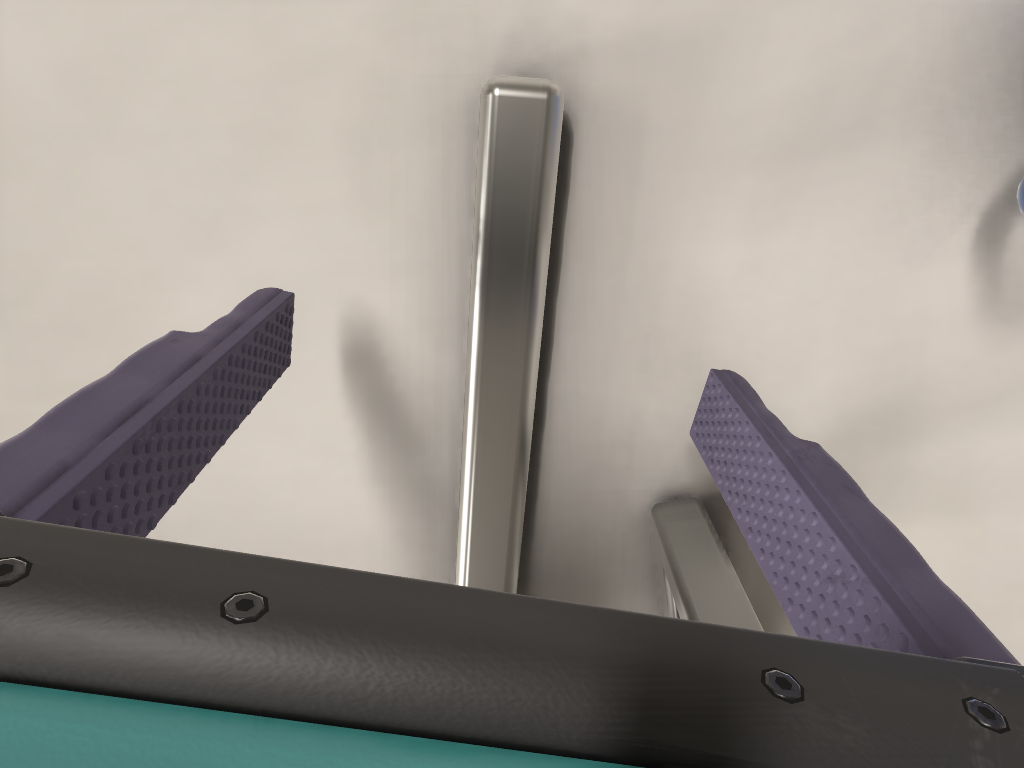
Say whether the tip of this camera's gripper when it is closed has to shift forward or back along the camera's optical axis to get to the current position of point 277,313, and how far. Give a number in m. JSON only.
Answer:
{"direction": "back", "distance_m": 0.024}

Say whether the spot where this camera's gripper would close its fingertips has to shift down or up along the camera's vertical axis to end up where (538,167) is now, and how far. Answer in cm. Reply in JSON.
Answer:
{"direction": "up", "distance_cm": 6.2}

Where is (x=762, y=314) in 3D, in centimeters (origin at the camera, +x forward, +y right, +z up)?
(25.2, 9.5, 2.6)

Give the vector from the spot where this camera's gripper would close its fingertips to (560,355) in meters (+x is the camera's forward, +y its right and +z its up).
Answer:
(0.050, 0.022, 0.005)

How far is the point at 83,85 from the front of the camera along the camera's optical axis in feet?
0.725

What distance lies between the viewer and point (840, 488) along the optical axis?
0.478ft

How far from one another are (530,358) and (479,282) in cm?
3.2

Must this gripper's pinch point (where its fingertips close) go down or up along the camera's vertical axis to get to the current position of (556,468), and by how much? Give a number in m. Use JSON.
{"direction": "down", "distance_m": 0.041}

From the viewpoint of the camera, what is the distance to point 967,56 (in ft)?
0.715

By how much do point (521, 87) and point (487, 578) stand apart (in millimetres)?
181

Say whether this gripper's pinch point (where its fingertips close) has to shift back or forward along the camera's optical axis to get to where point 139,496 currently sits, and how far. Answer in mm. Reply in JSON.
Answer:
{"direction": "back", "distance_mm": 88}

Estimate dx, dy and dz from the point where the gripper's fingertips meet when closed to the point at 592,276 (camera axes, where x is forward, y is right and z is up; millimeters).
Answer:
(38, 33, 34)

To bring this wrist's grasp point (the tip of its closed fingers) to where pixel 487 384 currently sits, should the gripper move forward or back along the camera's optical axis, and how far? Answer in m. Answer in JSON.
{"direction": "forward", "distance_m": 0.026}

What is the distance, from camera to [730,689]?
7.1cm

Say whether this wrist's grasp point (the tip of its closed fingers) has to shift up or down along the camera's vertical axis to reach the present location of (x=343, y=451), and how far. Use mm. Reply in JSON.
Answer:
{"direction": "down", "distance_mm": 33}

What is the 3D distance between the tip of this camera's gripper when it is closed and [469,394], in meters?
0.033

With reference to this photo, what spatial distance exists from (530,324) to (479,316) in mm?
18

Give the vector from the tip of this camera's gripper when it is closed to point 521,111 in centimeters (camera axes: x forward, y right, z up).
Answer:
(-0.8, 0.6, 7.6)

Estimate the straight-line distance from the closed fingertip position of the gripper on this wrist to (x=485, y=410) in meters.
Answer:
0.034

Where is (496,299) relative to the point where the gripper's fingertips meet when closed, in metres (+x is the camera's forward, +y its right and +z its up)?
(0.014, -0.002, 0.023)
